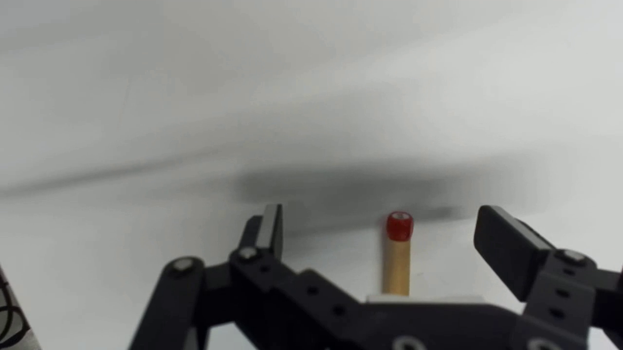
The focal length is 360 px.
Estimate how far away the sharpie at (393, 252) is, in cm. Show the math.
Physical size ≈ 1.3 cm
Edges: (384, 252), (409, 253)
Size in pixels = √((409 - 384)² + (253 - 252)²) = 25 px
Depth = focal length · physical size / size in pixels = 360 · 1.3 / 25 = 18.7 cm
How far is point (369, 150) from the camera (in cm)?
17.6
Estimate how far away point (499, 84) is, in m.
0.17
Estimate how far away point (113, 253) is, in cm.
19.9
